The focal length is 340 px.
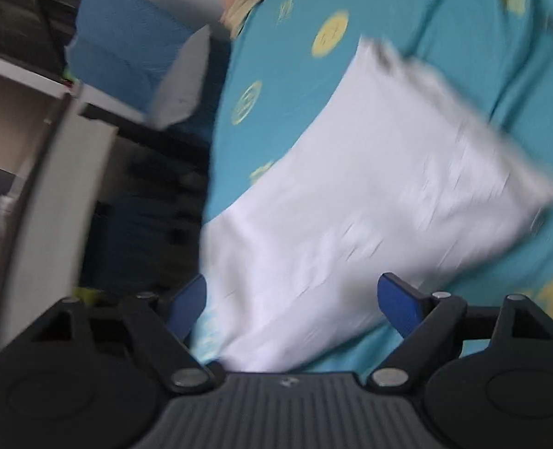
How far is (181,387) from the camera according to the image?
56mm

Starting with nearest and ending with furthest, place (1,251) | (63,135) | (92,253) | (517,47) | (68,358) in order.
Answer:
(68,358)
(517,47)
(1,251)
(63,135)
(92,253)

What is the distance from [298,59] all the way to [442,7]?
24.0 cm

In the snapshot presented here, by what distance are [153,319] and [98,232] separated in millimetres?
1279

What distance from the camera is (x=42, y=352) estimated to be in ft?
0.188

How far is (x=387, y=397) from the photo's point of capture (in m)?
0.052

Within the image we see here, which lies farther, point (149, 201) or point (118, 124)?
point (149, 201)

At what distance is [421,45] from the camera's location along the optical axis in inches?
10.63

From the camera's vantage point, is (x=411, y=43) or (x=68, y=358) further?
(x=411, y=43)

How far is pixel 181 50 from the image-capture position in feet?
3.625

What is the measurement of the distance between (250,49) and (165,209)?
87.4 centimetres

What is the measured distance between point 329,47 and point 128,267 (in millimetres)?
1083

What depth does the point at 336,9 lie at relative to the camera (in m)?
0.408

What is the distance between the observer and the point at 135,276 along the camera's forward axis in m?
1.201

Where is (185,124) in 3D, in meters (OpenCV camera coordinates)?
(-0.287, -0.311, 1.014)

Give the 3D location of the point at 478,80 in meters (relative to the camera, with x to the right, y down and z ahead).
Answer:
(0.157, -0.110, 0.216)

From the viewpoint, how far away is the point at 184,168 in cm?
134.1

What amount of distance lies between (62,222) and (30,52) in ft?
5.011

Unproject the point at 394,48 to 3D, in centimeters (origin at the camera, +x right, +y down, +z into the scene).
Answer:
(11.8, -17.6, 29.6)

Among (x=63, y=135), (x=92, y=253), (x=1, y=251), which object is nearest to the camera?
(x=1, y=251)

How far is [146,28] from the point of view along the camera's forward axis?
3.490 ft

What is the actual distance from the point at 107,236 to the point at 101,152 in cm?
43.3

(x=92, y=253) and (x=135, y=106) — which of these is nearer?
(x=92, y=253)
